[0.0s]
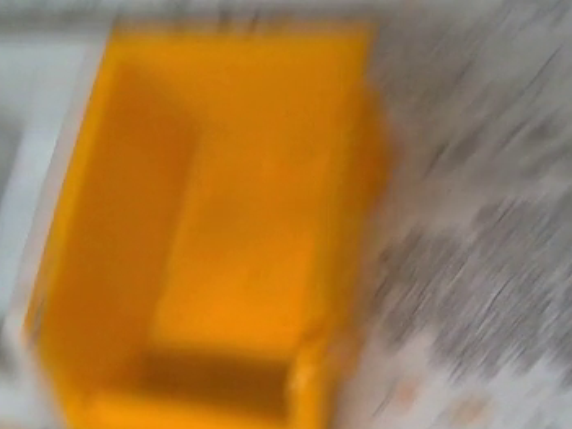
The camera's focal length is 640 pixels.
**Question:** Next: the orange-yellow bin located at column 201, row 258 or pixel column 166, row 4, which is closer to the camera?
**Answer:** orange-yellow bin located at column 201, row 258

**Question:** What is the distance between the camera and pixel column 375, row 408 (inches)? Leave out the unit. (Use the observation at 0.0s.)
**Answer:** 11

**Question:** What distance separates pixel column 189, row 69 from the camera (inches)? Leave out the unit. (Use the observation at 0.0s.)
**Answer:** 12

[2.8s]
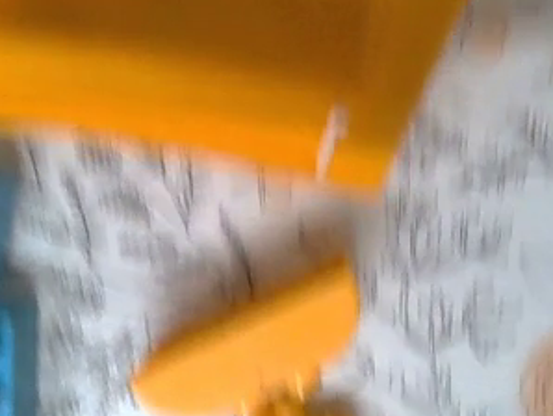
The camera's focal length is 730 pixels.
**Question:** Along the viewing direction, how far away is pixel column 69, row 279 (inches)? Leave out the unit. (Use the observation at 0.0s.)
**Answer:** 11

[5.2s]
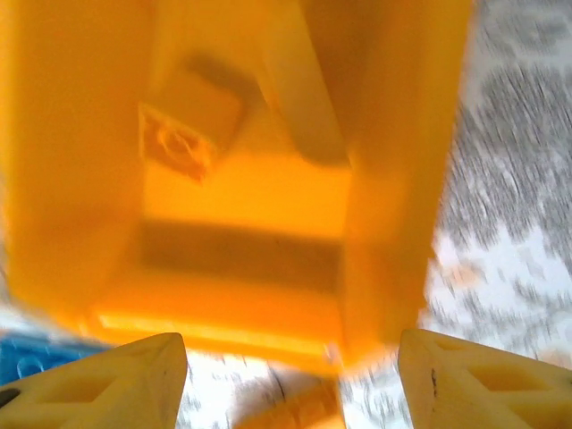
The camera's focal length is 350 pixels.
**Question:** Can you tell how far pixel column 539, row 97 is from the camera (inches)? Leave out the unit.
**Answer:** 6

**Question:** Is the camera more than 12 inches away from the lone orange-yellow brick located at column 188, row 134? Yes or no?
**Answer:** no

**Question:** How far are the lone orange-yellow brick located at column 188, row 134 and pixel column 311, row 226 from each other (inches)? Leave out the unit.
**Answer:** 3

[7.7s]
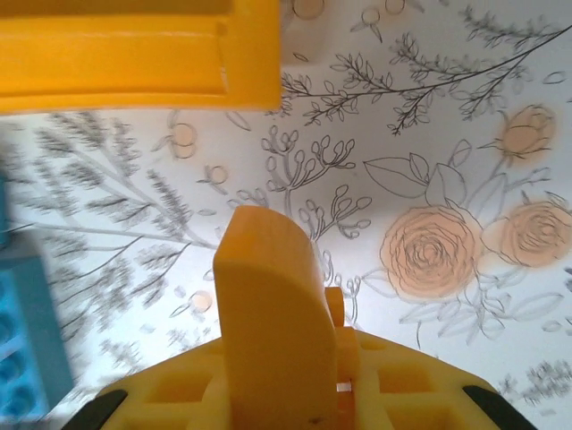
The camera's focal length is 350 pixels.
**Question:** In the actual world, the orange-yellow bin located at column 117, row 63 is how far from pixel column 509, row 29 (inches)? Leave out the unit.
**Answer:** 5

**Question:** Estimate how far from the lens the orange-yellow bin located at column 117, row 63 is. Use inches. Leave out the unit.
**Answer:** 4

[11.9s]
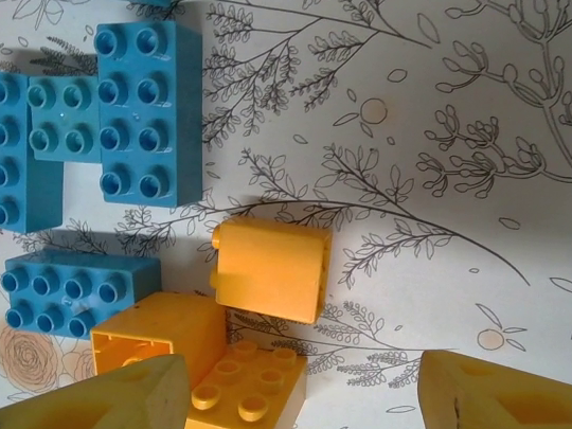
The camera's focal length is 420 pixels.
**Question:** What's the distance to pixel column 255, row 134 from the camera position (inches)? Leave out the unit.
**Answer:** 6

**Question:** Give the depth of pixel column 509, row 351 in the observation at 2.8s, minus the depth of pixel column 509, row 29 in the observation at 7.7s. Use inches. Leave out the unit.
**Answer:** 3

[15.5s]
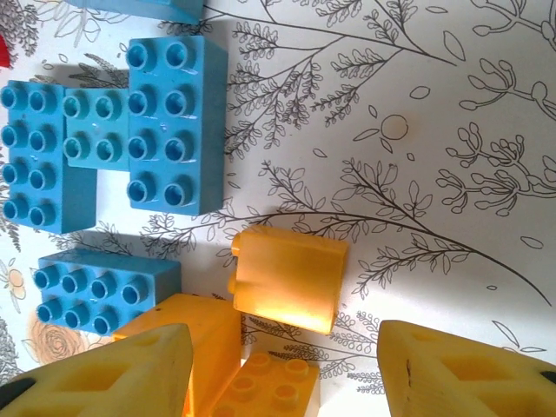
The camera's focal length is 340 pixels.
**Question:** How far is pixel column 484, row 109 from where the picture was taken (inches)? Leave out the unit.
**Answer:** 4

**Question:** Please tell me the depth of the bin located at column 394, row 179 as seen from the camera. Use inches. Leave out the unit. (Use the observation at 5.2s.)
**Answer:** 4

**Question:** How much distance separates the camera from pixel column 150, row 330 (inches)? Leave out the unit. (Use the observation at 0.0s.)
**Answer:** 13

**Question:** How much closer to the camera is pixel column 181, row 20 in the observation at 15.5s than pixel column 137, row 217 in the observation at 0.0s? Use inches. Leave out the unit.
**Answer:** 7

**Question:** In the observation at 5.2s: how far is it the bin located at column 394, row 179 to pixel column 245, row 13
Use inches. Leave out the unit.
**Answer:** 4

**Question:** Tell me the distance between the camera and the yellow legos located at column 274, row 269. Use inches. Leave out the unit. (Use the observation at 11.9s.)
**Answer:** 6

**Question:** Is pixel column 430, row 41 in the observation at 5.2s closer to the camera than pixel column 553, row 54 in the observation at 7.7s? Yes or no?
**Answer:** yes

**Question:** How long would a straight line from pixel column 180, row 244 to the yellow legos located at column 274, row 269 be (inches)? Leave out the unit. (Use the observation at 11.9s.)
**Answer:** 2

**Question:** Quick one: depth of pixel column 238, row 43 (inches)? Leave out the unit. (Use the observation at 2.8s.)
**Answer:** 8

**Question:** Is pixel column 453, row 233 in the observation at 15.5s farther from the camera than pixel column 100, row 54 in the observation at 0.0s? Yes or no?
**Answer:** no

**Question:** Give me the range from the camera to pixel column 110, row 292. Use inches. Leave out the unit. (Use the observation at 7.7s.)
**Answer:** 6

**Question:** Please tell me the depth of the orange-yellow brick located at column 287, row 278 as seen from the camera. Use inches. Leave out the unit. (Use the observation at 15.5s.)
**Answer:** 5

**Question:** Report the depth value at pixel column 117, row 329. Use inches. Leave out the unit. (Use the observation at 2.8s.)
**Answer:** 8

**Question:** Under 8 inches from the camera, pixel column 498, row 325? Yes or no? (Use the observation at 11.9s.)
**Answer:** yes

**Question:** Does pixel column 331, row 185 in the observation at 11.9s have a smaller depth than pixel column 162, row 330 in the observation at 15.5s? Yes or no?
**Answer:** no

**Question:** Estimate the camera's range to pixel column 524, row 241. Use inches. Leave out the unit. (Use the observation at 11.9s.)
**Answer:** 5

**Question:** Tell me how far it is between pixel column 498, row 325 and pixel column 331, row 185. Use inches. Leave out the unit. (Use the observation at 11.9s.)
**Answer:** 3

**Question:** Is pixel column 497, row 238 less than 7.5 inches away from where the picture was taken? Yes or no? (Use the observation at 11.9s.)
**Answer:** yes

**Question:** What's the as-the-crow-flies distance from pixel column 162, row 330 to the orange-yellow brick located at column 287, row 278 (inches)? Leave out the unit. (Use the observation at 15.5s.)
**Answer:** 2

